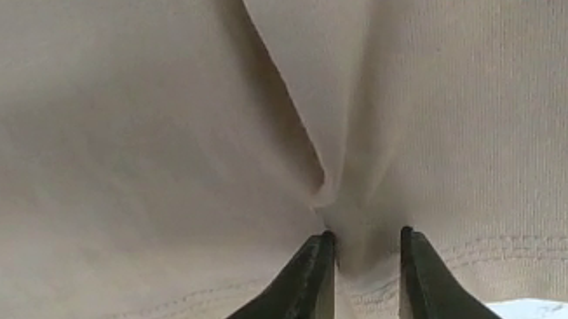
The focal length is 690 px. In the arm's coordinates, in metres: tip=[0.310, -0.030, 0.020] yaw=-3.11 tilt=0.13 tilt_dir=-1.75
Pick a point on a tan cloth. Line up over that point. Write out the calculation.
Tan cloth: at (162, 6)
Where the gripper would land: (364, 228)
Gap right in the image: about -0.034 m
Gap up in the image: about 0.054 m
Image right, in the arm's axes = (cos(yaw), sin(yaw)) = (cos(-3.11), sin(-3.11)) = (-1.000, -0.032)
Image up, in the arm's axes = (-sin(yaw), cos(yaw)) = (0.032, -1.000)
Move = gap right * image right + gap up * image up = -0.034 * (-1.000, -0.032) + 0.054 * (0.032, -1.000) = (0.036, -0.053) m
New position = tip + move = (0.310, -0.030) + (0.036, -0.053) = (0.346, -0.083) m
Length of the move = sqrt(0.036^2 + (-0.053)^2) = 0.064 m
Lined up already (within 0.02 m)? 0.064 >= 0.02, so no
